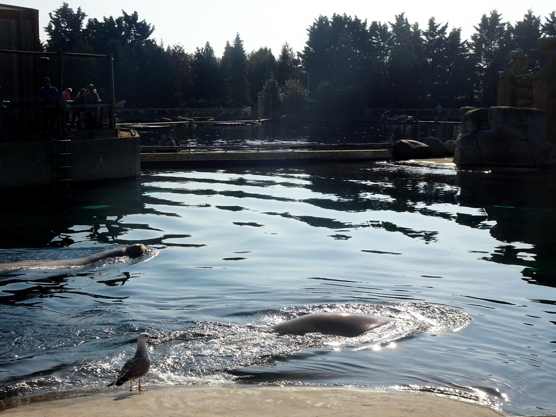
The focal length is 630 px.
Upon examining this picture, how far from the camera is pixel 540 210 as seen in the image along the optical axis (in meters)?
16.1

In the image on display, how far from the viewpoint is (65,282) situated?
10.1 metres

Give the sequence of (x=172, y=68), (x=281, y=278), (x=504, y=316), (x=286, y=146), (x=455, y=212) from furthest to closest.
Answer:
1. (x=172, y=68)
2. (x=286, y=146)
3. (x=455, y=212)
4. (x=281, y=278)
5. (x=504, y=316)

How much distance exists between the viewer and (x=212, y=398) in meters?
5.89

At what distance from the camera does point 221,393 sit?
611cm

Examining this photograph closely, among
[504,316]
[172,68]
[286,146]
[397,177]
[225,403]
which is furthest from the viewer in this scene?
[172,68]

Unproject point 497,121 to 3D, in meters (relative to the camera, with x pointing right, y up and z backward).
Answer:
(8.11, 3.22, -23.44)

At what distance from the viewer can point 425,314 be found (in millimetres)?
8648

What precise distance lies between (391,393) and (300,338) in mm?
1791

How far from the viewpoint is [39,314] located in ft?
28.5

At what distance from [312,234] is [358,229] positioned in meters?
1.16

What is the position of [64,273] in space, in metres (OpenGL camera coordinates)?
(-3.55, -1.09, -10.52)

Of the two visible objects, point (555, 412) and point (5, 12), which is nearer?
point (555, 412)

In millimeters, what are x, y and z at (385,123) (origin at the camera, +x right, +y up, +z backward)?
(12293, 9741, -72625)

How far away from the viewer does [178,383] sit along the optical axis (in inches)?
260

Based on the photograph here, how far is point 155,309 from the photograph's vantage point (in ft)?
29.1

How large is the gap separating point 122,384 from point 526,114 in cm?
2040

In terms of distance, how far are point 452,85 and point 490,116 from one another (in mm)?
58454

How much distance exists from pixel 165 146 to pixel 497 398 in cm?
2303

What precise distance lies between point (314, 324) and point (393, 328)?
1023 mm

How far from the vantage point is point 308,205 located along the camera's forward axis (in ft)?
57.9

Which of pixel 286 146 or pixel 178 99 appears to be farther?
pixel 178 99

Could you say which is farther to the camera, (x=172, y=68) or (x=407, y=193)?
(x=172, y=68)
